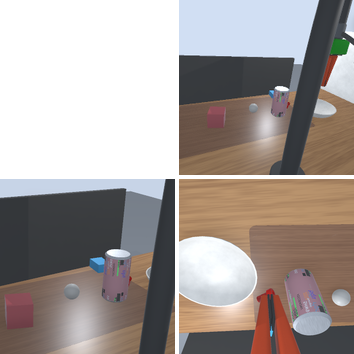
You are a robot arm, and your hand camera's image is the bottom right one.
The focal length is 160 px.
Is the bowl located at column 210, row 271 or the can located at column 306, row 303 the nearer one? Answer in a sentence.
The can is closest.
Range to the spot at pixel column 235, row 314? No need to be exact. Tell me briefly.
Depth: 439mm.
How much distance lies between the ball located at column 341, row 297 and the bowl located at column 210, row 271, point to point? No need to be exact. Tell me briefly.
Roughly 300mm.
Can you estimate how far the bolt located at column 268, row 292 is from the can located at column 306, row 303? No need to be exact. Tell me briefly.
Close to 117mm.
Measure how far the spot at pixel column 352, row 287 and the spot at pixel column 235, row 314 are from each other. No need to be exact. Answer in a sentence.
That's roughly 313mm.
